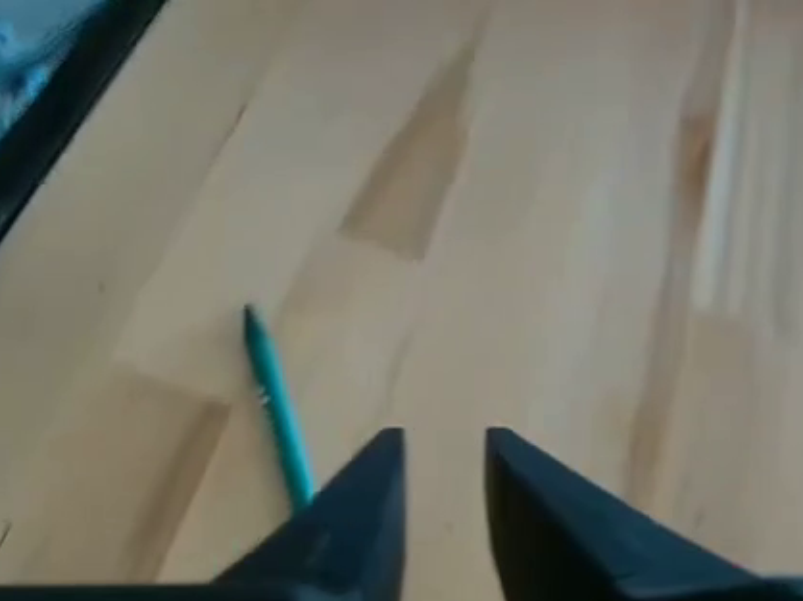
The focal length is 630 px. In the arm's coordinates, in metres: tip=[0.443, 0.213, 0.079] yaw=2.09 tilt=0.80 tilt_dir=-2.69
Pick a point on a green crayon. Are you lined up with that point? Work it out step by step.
Green crayon: pixel (277, 415)
Spot straight below the gripper: (410, 524)
Gap right in the image ≈ -0.040 m
Gap up in the image ≈ 0.030 m
Image right, in the arm's axes = (cos(yaw), sin(yaw)) = (cos(2.09), sin(2.09)) = (-0.496, 0.868)
Image up, in the arm's axes = (-sin(yaw), cos(yaw)) = (-0.868, -0.496)
Move = gap right × image right + gap up × image up = -0.040 × (-0.496, 0.868) + 0.030 × (-0.868, -0.496) = (-0.006, -0.050) m
New position = tip + move = (0.443, 0.213) + (-0.006, -0.050) = (0.437, 0.163) m
Distance to move = √((-0.006)² + (-0.050)²) = 0.050 m
Lined up (within 0.02 m)? 0.050 ≥ 0.02, so no
